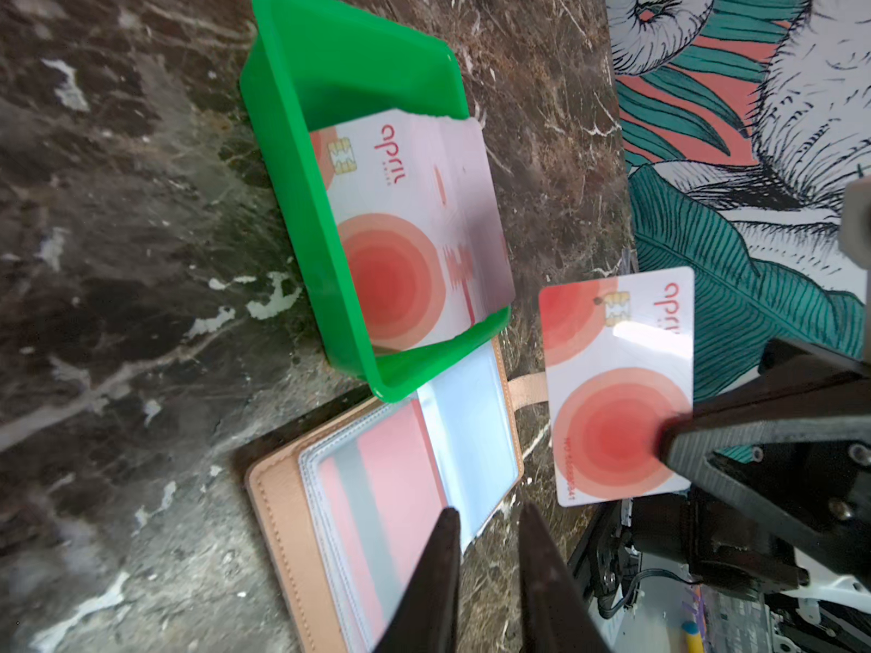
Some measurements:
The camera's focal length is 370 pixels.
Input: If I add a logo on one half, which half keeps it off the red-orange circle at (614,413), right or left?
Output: left
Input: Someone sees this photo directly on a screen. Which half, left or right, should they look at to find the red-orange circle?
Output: right
